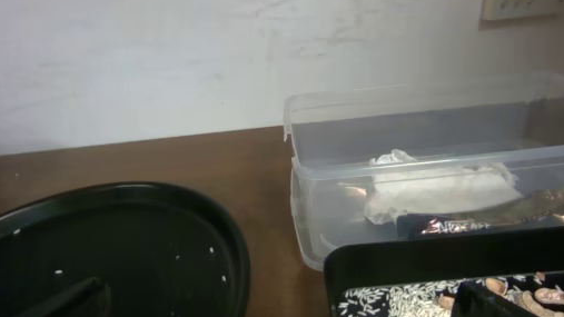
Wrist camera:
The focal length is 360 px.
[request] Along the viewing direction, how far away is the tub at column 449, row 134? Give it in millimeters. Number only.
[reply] 481
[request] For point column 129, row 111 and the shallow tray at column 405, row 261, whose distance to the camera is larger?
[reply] point column 129, row 111
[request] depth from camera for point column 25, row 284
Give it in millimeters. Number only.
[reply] 342
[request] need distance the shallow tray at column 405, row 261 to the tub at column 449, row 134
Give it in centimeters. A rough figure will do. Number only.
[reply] 25
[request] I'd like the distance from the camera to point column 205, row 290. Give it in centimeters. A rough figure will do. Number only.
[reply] 31
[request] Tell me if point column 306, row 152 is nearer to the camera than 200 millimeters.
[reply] no
